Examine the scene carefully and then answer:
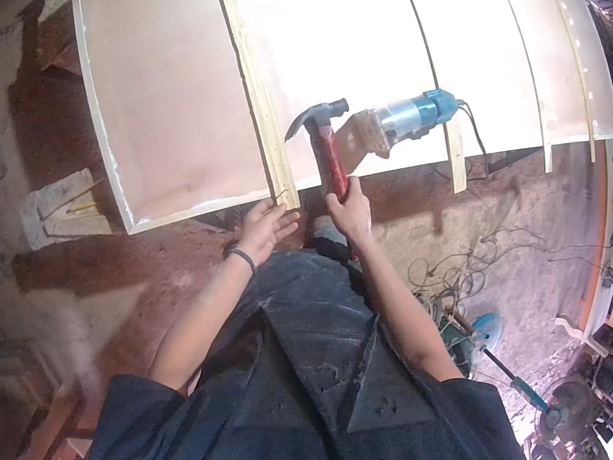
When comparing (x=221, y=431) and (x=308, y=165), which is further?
(x=308, y=165)

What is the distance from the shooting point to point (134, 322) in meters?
1.36

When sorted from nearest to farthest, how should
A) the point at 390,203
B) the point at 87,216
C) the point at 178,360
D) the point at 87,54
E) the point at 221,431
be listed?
the point at 221,431, the point at 178,360, the point at 87,54, the point at 87,216, the point at 390,203

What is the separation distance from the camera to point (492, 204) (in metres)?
1.57

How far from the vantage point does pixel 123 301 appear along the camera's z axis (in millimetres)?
1330

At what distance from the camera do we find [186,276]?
4.687 ft

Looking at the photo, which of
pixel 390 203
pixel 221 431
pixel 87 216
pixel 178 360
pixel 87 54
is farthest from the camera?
pixel 390 203

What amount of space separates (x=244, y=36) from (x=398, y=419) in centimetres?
63.1

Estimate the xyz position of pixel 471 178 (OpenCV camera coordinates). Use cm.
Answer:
(93.3, -29.1, 150.1)

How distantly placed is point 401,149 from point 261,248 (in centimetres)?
39.1

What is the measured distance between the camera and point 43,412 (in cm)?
121.1

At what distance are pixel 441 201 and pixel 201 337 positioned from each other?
1508 millimetres

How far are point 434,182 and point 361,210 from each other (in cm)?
115.5

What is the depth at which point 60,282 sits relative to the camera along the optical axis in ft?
4.14

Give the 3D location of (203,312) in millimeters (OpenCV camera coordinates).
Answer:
(-154, 126, 429)

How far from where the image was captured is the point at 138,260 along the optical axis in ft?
4.29

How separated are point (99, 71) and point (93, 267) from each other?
1.18 meters

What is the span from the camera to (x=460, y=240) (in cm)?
160.5

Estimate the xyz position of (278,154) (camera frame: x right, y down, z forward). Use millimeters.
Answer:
(-51, -146, 574)

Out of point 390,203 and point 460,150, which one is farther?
point 390,203

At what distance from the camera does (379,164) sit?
2.058 feet

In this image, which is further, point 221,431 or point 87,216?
point 87,216

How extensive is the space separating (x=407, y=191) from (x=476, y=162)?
1.680 ft
